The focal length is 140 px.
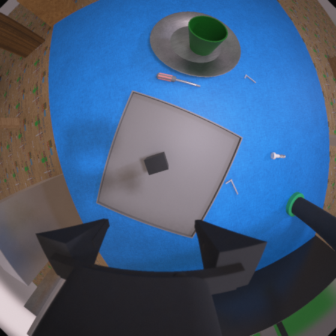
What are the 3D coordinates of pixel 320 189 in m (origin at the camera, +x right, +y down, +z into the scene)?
(0.643, 0.090, 0.359)

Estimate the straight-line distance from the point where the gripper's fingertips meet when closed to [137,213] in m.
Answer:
0.29

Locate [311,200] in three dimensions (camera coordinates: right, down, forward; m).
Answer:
(0.583, 0.133, 0.368)

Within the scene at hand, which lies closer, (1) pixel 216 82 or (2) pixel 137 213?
(1) pixel 216 82

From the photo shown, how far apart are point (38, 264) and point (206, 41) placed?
1131 millimetres

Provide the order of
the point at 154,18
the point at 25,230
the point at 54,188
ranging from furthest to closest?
the point at 54,188 → the point at 25,230 → the point at 154,18

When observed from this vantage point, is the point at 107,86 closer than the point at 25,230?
Yes

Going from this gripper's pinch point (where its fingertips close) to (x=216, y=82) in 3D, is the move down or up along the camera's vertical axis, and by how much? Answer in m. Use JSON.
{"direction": "up", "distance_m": 0.251}

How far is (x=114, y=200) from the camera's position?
0.36 meters

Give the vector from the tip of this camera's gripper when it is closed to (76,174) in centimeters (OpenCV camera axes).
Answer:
(-24.6, -2.1, 25.0)

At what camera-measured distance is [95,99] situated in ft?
1.00

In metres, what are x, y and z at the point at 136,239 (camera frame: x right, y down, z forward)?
(-0.094, 0.213, 0.388)

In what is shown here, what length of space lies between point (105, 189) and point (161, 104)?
254mm

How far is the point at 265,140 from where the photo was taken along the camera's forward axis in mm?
326

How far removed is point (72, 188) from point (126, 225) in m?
0.19

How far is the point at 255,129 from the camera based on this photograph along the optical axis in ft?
1.05

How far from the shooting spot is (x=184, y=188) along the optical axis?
13.79 inches

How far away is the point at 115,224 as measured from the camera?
1.240 feet

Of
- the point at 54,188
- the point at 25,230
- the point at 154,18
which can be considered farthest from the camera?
the point at 54,188

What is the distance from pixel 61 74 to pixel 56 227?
87.7 centimetres

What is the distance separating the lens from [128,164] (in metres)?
0.34

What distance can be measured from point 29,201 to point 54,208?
0.698 ft

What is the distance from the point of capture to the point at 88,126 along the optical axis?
32.1 centimetres

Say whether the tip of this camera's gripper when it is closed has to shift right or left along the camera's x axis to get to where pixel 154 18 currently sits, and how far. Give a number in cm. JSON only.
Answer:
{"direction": "left", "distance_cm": 2.4}

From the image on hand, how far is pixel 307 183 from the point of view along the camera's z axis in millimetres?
353

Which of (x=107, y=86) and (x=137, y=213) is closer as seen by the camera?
(x=107, y=86)

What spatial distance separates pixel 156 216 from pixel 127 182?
4.59 inches
